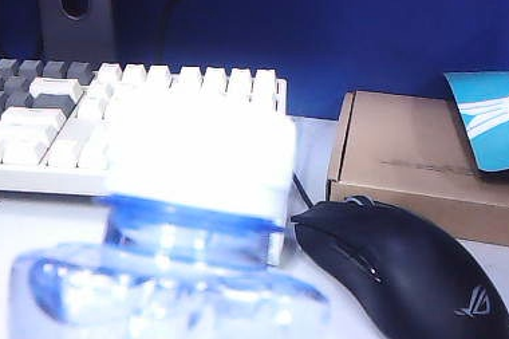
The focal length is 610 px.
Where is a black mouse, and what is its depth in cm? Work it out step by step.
Position in the image: (417, 283)
Endpoints: (371, 316), (453, 237)
Apparent size = sqrt((453 - 371)^2 + (316 - 237)^2) = 114 px
Physical size: about 5.6 cm
Distance = focal length * physical size / apparent size = 610 * 5.6 / 114 = 30.0 cm
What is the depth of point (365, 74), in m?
0.513
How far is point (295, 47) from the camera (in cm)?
51.5
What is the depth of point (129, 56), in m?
0.546
